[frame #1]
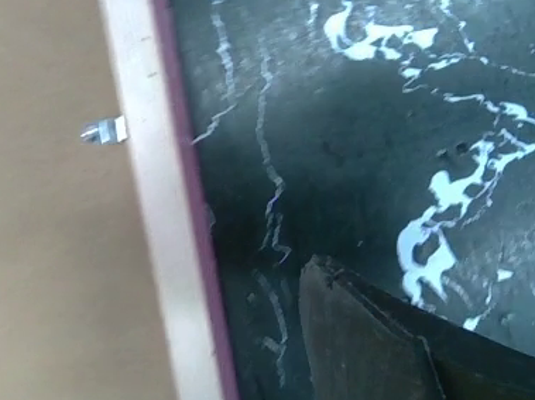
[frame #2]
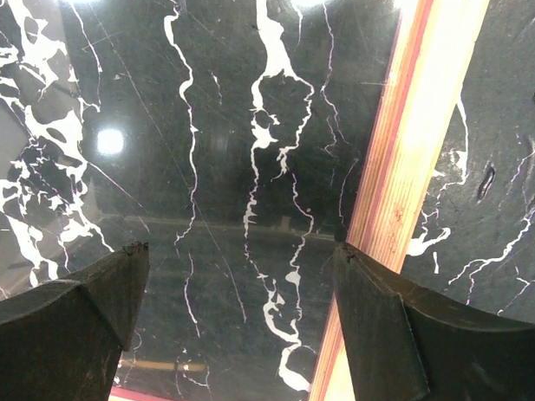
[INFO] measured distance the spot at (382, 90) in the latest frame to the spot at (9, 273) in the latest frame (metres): 0.215
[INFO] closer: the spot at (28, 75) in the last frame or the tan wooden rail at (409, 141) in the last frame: tan wooden rail at (409, 141) in the last frame
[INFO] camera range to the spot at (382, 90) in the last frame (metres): 0.140
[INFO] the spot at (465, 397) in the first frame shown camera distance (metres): 0.077
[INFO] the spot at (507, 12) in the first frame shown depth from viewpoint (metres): 0.185
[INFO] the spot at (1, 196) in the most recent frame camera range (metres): 0.184
